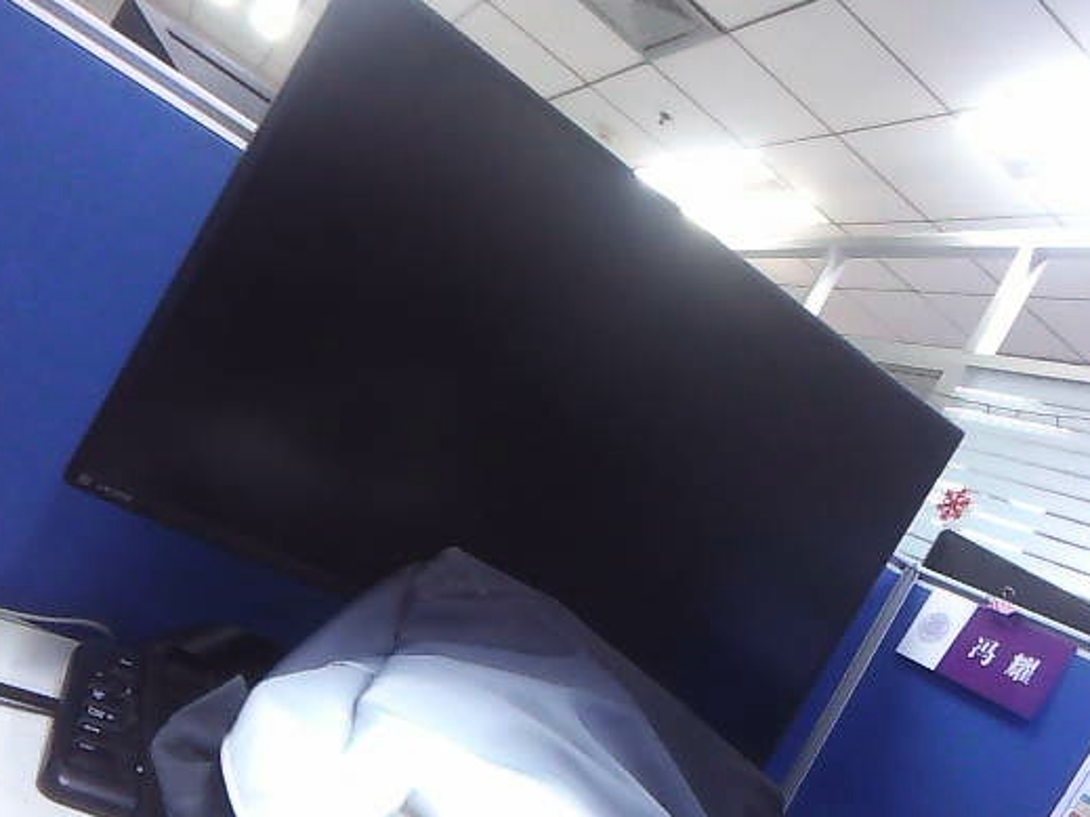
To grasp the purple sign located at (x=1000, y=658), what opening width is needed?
4.2 in
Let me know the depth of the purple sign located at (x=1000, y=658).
38.2 in
